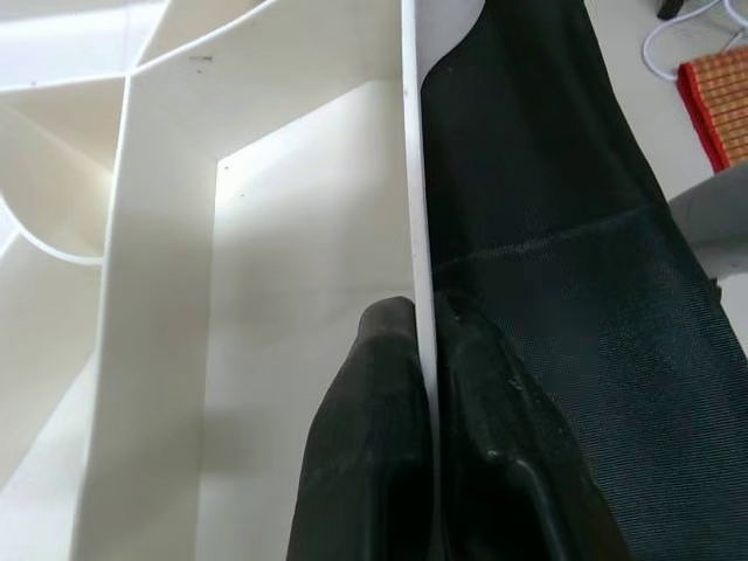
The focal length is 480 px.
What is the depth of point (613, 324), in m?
0.118
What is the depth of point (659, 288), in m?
0.117
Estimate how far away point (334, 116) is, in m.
0.151
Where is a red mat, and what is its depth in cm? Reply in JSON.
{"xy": [719, 101], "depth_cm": 83.6}
